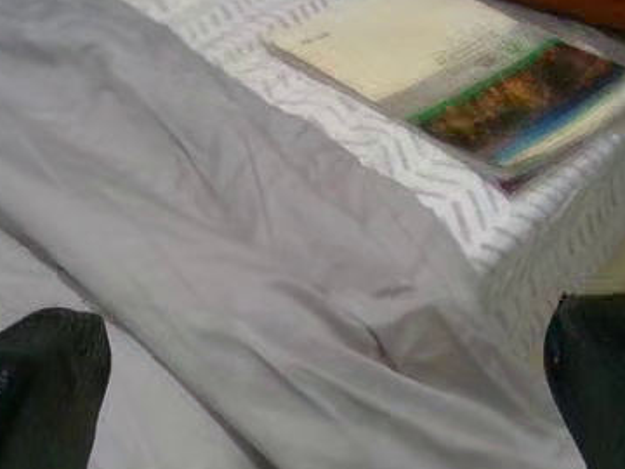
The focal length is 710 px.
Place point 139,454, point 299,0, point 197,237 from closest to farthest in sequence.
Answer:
point 139,454, point 197,237, point 299,0

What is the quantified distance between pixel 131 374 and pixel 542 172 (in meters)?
0.353

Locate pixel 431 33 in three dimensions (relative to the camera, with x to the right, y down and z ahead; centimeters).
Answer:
(11.0, -18.5, 66.7)

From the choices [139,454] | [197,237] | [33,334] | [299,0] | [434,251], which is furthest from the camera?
[299,0]

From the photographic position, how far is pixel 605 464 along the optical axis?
0.086 metres

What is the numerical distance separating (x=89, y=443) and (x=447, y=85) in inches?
21.79

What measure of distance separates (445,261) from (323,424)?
150mm

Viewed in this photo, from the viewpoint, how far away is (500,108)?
587 millimetres

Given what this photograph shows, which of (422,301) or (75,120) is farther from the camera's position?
(75,120)

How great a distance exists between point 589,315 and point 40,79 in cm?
58.1

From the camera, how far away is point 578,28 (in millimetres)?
680

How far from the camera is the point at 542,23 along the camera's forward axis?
2.248ft

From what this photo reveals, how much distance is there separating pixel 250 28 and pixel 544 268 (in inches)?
14.34

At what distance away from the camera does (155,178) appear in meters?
0.441

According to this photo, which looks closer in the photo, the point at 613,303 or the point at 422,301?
the point at 613,303

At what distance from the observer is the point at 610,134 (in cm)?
59.0

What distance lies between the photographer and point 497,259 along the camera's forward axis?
0.495 metres

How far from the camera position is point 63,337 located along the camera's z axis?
86 millimetres

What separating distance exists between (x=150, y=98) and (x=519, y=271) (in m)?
0.300

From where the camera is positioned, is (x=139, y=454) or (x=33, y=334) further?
(x=139, y=454)

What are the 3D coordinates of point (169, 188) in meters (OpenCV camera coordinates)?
(-0.089, -0.028, 0.435)

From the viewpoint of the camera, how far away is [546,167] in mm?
549

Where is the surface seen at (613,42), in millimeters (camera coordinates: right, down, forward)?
(277, -176, 665)
